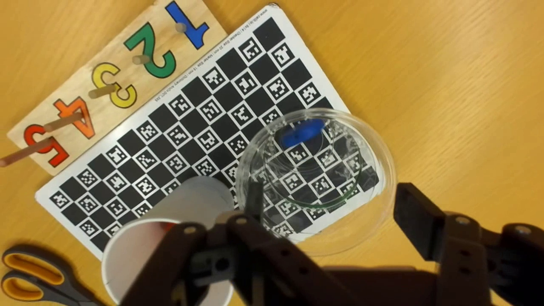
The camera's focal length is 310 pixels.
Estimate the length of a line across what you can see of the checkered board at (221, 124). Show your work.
Physical span ≈ 29.7 cm
Edges: (76, 237), (311, 55)
Span in the image = √((311 - 76)² + (237 - 55)²) = 297 px
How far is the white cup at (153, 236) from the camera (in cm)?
24.6
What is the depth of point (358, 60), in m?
0.28
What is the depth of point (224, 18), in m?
0.26
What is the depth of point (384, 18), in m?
0.27
